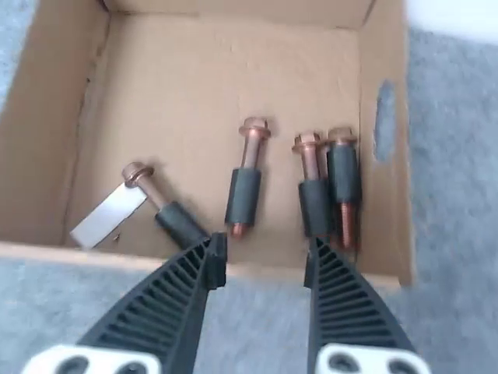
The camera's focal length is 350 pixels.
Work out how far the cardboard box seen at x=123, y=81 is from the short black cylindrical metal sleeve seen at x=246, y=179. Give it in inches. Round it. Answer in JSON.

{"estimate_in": 4}

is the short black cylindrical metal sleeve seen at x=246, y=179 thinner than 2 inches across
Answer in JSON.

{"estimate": true}

